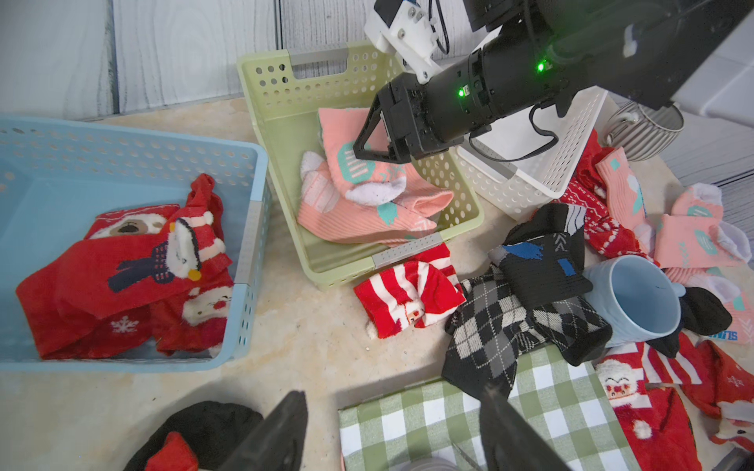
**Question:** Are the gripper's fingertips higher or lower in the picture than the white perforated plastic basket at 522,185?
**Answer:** Lower.

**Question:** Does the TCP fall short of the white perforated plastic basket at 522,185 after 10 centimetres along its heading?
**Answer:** Yes.

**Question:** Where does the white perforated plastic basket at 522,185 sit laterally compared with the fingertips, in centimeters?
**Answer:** 17.9 to the right

